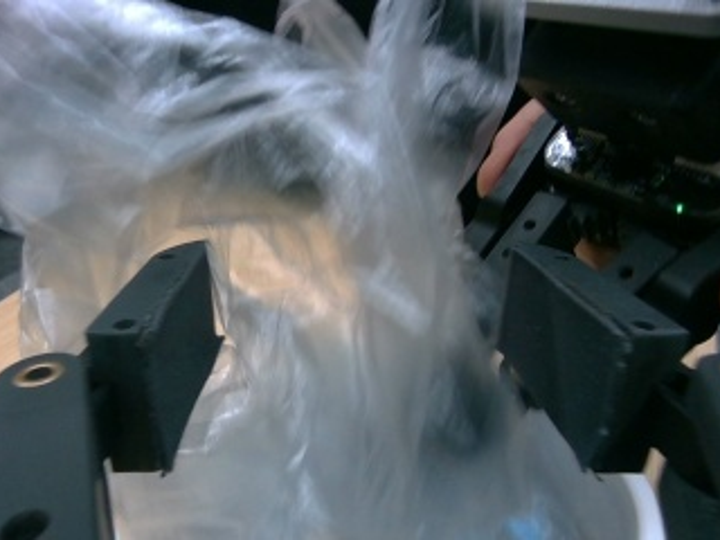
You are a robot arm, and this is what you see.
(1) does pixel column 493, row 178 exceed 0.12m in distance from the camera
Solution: yes
